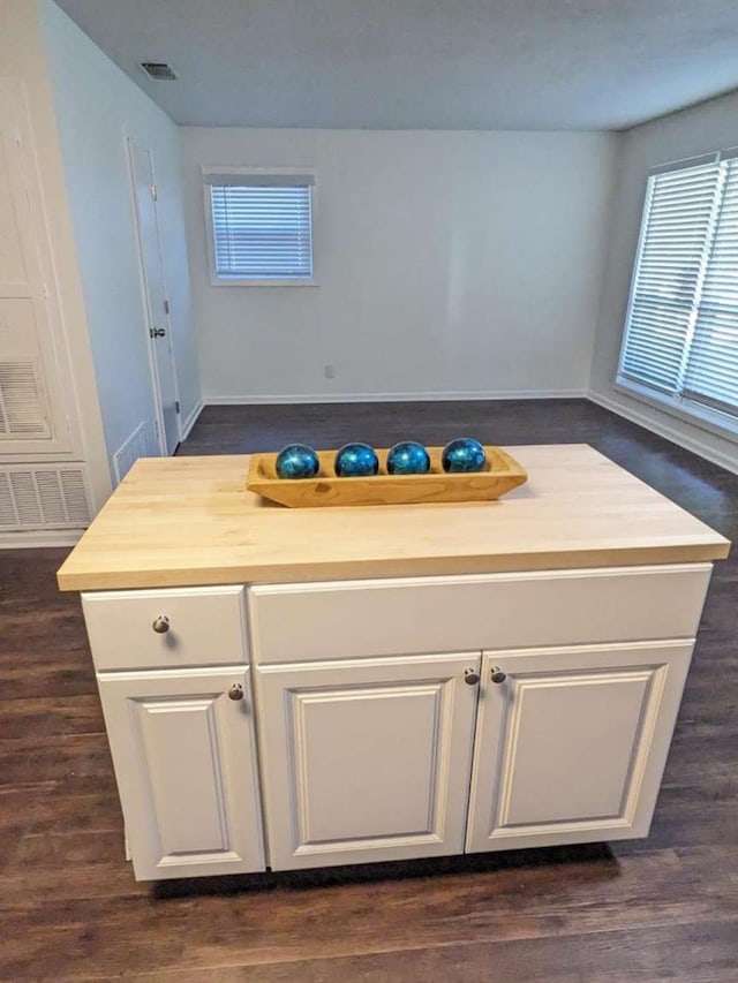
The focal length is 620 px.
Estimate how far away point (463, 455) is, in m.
1.379
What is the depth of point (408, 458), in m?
1.369
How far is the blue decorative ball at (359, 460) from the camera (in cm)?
135.2
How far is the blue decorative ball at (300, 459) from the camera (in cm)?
132.9
